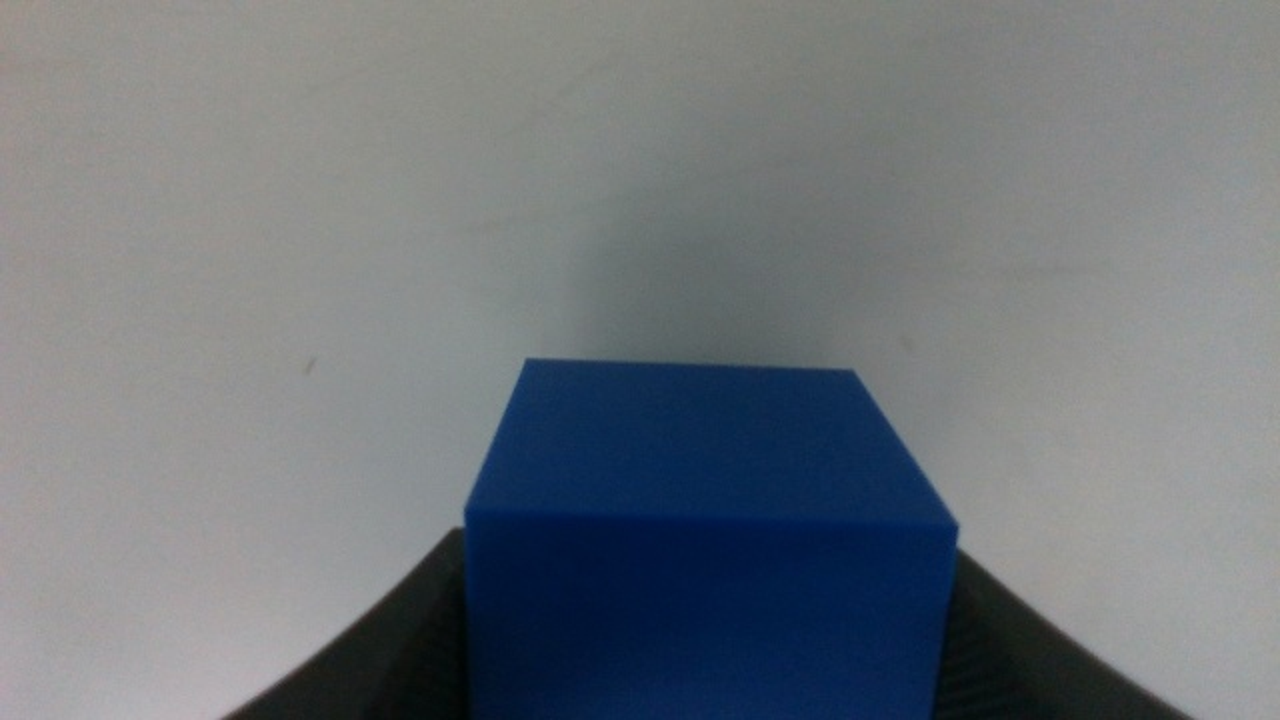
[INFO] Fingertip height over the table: 5 cm
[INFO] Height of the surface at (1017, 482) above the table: 0 cm
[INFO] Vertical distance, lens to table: 15 cm
